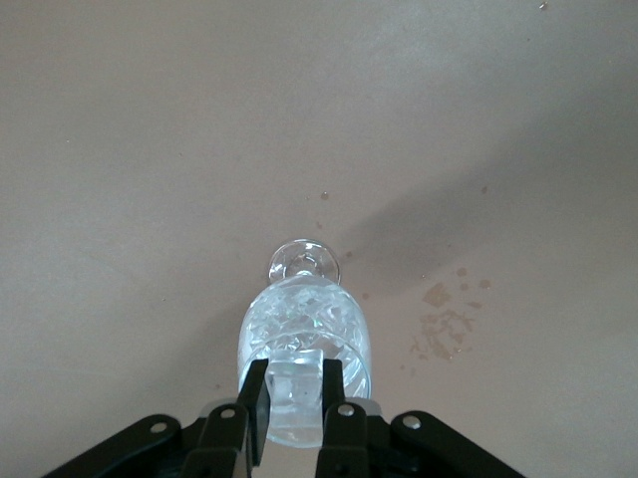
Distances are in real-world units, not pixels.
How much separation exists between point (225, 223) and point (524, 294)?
12.04 inches

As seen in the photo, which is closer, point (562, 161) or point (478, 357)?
point (562, 161)

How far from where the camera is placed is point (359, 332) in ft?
0.631

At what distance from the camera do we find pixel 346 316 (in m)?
0.191

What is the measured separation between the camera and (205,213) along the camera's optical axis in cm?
36.2

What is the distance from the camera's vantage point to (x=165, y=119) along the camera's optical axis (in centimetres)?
34.4

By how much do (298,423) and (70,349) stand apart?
0.341 m

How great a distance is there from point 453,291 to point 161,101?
0.327 m

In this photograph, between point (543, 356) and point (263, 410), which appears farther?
point (543, 356)

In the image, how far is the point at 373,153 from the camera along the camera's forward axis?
1.167 ft

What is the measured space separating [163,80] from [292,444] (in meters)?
0.314

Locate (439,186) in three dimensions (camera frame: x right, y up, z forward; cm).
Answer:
(11.1, 5.1, 36.4)

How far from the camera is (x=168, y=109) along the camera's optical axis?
1.122 feet

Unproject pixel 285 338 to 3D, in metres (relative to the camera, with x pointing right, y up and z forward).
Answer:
(-0.017, -0.046, 0.183)

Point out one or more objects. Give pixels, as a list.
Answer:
- glass (305, 328)

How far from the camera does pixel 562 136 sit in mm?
359

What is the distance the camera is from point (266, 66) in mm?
337

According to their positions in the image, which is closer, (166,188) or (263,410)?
(263,410)
